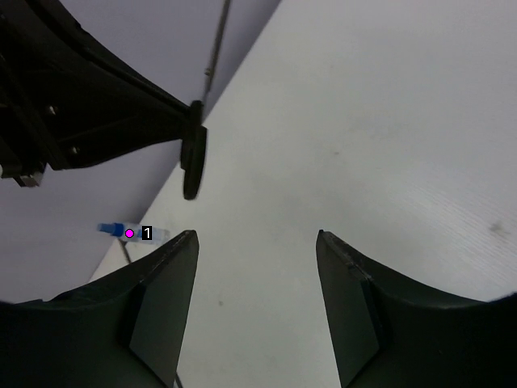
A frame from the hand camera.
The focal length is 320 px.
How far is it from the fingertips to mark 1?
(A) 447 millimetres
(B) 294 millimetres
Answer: (A) 447 millimetres
